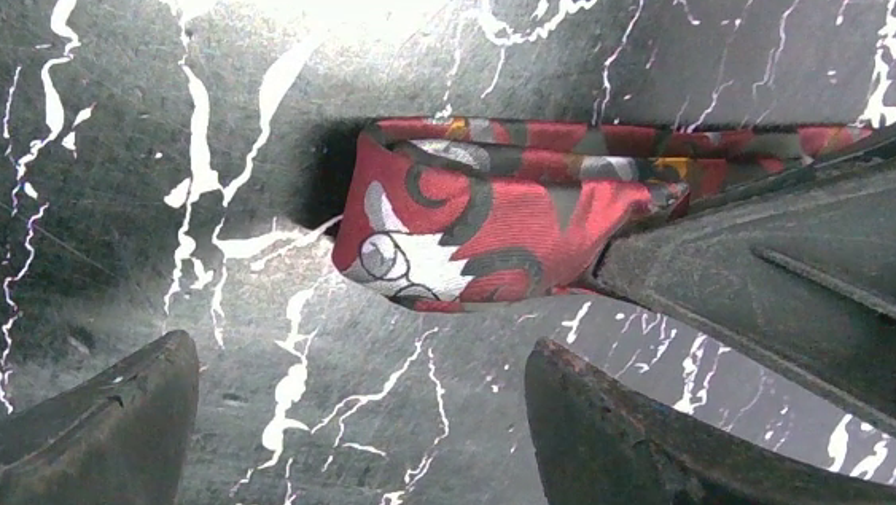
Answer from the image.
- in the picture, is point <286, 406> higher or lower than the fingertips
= Lower.
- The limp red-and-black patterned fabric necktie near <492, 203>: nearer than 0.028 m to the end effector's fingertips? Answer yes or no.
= No.
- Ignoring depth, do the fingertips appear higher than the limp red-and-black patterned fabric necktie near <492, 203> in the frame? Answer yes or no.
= No.
